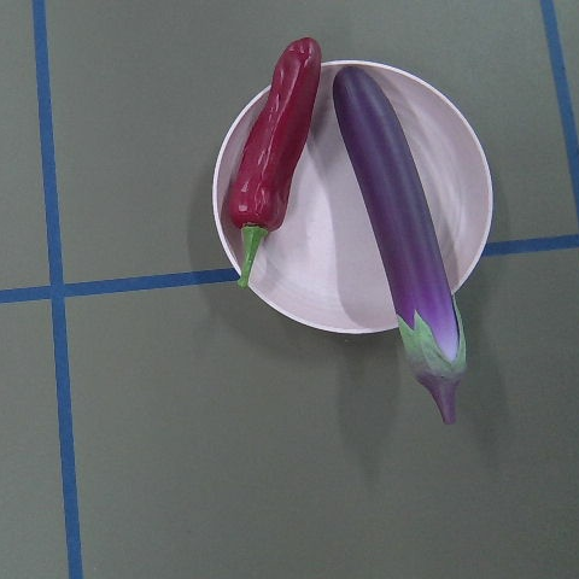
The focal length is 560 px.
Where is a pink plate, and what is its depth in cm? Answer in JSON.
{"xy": [332, 264], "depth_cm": 41.6}
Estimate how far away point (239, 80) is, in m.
0.435
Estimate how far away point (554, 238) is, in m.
0.419
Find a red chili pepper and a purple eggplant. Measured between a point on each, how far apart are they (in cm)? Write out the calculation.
Red chili pepper: at (273, 139), depth ≈ 38.6 cm
Purple eggplant: at (397, 204), depth ≈ 37.6 cm
Offset in the image plane ≈ 9.5 cm
Depth offset = 38.6 - 37.6 = 1.0 cm
Distance = √(offset in the image plane² + depth offset²) = √(9.5² + 1.0²) = 9.6 cm
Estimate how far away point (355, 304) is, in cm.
40.8
